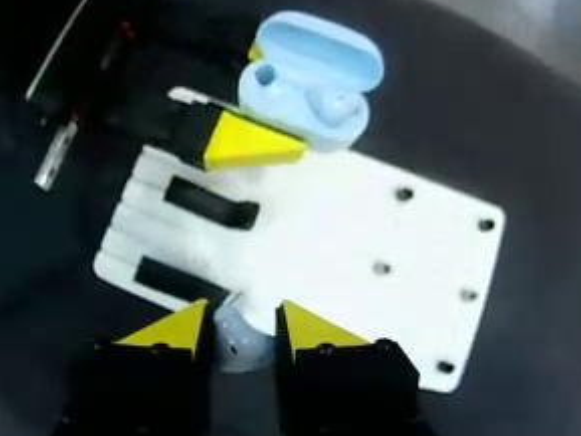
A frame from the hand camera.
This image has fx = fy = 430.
Query: Answer this for the image: pixel (27, 408) closer to the camera than pixel (495, 29)?
Result: yes
Query: Roughly how far is pixel (216, 238) from pixel (378, 290) in the actual scene?
Result: about 126 millimetres
Query: Quick one: depth of pixel (499, 153)?
Result: about 346 millimetres
Query: In this picture, how far from the camera is pixel (477, 280)?
Result: about 322 millimetres
